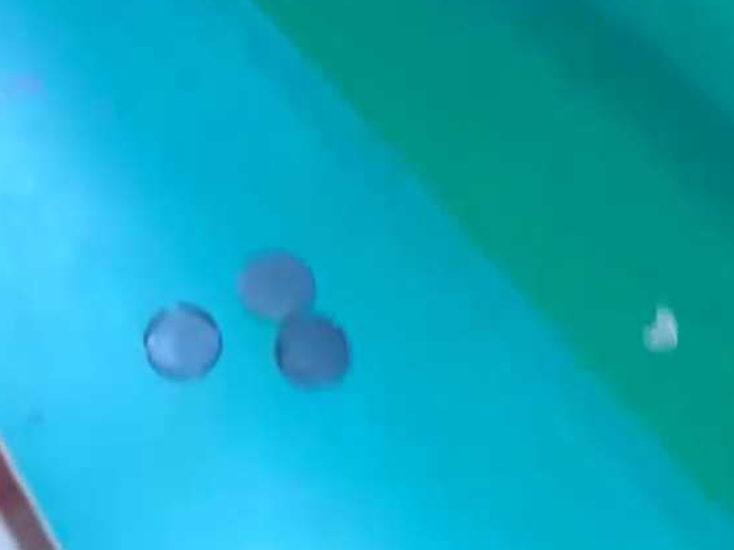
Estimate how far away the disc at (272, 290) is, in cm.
59.0
